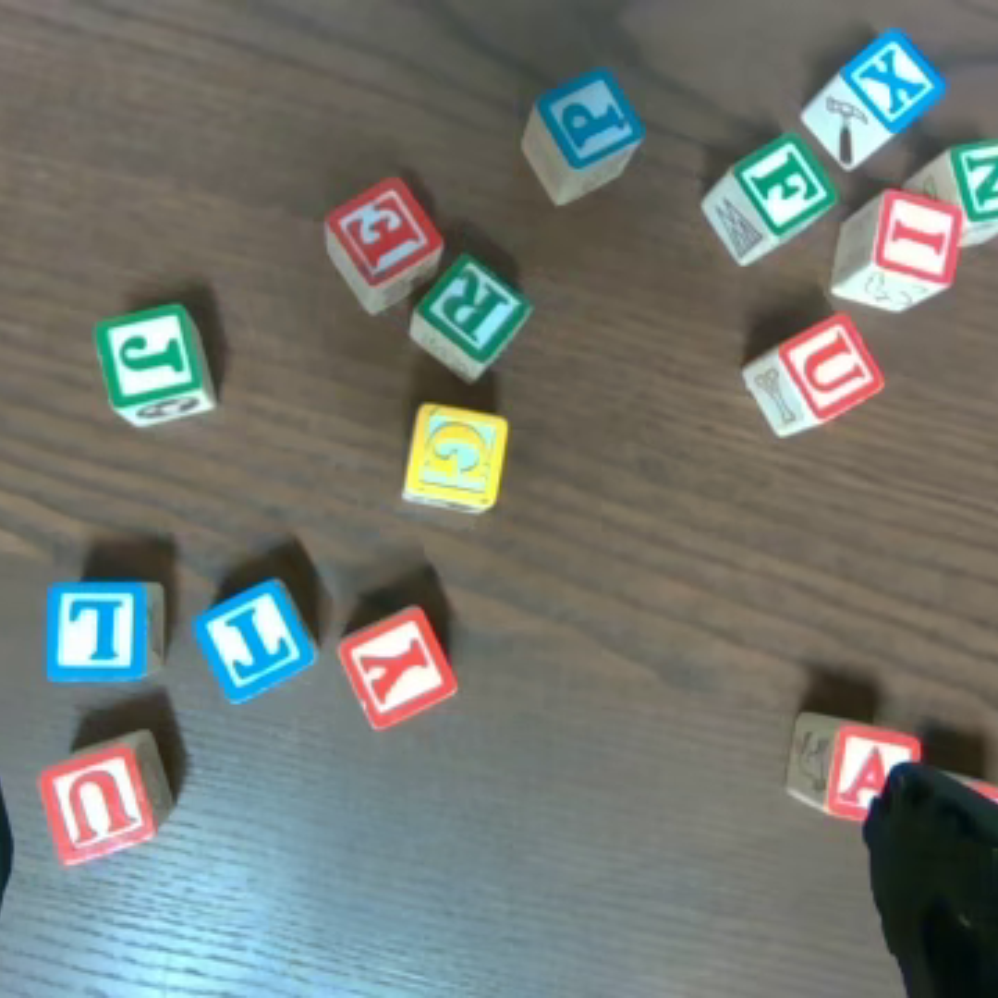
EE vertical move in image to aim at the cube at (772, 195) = up
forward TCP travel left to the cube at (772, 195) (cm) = 25.5
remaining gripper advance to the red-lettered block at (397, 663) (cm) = 16.3
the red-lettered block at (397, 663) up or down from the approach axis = down
